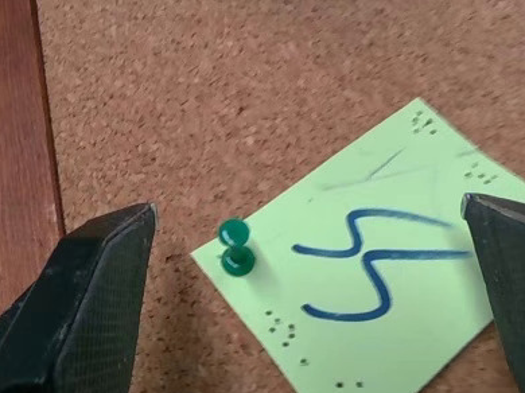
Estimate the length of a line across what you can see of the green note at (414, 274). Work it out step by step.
Actual size ≈ 5.2 cm
Endpoints: (326, 162), (469, 343)
Size in pixels = √((469 − 326)² + (343 − 162)²) = 231 px
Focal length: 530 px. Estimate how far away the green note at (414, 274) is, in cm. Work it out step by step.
Distance from the camera = focal length × actual size / size in pixels = 530 × 5.2 / 231 = 11.9 cm
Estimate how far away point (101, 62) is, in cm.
15.1
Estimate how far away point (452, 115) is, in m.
0.14
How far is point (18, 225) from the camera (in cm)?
12.2
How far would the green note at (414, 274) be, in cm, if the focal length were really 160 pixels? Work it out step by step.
Distance from the camera = focal length × actual size / size in pixels = 160 × 5.2 / 231 = 3.6 cm
